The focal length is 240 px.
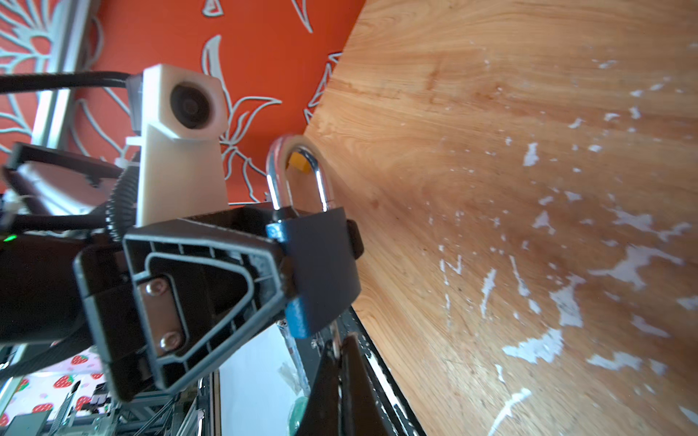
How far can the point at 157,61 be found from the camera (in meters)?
0.481

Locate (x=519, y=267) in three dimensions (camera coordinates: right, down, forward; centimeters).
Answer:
(13.8, 4.1, 18.9)

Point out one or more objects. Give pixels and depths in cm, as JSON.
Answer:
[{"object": "blue lock", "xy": [320, 260], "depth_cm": 8.1}]

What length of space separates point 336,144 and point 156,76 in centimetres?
36.4

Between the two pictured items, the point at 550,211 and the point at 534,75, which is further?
the point at 534,75

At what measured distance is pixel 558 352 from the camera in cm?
15.9

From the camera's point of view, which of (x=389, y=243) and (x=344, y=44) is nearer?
(x=389, y=243)

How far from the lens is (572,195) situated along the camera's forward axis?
0.579 ft

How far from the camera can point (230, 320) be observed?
0.085 m

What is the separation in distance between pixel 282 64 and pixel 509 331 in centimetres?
61.9

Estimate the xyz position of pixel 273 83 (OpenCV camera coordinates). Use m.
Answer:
(-0.160, -0.282, 0.581)

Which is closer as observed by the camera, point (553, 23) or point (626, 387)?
point (626, 387)

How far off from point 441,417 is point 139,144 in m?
0.279

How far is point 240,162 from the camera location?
24.66 inches

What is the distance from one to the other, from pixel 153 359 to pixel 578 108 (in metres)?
0.304

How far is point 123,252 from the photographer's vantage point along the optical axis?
0.115m

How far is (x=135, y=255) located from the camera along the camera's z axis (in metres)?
0.100

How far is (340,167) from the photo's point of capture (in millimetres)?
431
